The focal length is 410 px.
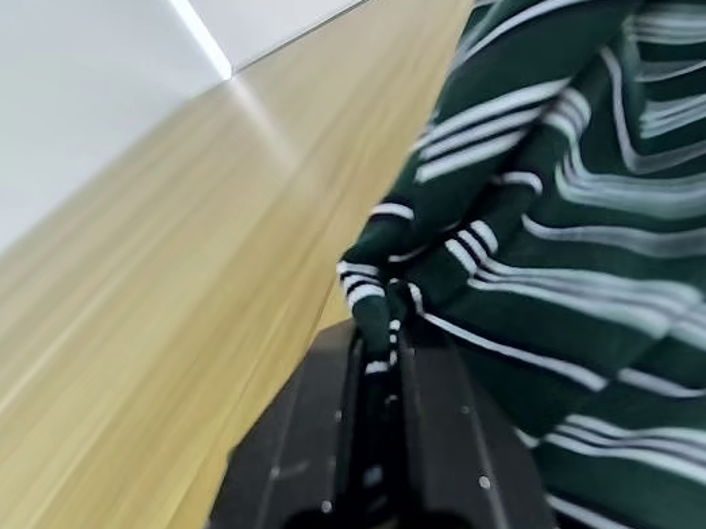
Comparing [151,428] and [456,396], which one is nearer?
[456,396]

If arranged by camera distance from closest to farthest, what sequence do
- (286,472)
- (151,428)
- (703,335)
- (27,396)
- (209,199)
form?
1. (286,472)
2. (703,335)
3. (151,428)
4. (27,396)
5. (209,199)

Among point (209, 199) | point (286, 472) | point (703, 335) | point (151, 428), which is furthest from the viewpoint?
point (209, 199)

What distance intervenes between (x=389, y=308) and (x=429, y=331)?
0.01 meters

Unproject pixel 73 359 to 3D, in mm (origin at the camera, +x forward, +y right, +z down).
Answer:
(254, -168, 58)

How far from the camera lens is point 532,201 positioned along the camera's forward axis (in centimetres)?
9.6

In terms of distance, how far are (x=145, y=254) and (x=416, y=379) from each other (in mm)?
312

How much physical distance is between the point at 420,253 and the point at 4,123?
28.83 inches

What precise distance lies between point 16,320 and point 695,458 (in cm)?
44.3

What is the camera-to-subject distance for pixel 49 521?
0.16 m

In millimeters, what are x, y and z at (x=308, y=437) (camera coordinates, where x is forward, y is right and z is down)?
(61, -7, 26)

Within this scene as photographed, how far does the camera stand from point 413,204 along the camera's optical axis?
0.296 feet

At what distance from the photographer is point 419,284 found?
0.09 meters

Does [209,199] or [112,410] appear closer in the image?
[112,410]

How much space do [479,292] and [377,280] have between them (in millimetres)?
25

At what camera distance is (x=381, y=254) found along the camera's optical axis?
0.09 metres

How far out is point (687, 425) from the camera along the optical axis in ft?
0.24

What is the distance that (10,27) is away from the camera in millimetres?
605

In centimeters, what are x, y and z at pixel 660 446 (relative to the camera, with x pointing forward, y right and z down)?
(7.3, 5.8, 3.4)

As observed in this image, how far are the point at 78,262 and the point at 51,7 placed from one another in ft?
1.67

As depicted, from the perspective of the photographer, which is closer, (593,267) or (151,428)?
(593,267)

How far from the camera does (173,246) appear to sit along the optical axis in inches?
12.28

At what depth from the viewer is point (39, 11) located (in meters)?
0.64
